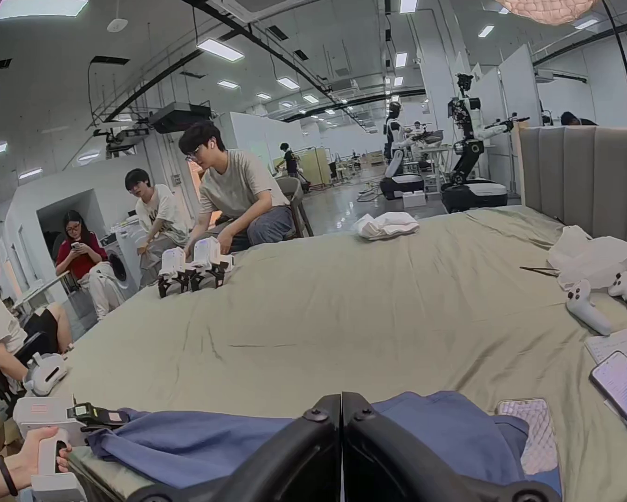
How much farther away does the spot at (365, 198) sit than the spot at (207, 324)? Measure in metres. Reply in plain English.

by 4.07 m

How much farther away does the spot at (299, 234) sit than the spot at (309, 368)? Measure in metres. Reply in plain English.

by 1.21 m

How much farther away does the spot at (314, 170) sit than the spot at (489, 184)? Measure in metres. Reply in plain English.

by 4.86 m

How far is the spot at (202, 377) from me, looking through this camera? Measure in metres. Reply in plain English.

About 0.47 m.

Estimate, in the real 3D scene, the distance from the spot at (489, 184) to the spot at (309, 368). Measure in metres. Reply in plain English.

Around 2.73 m.

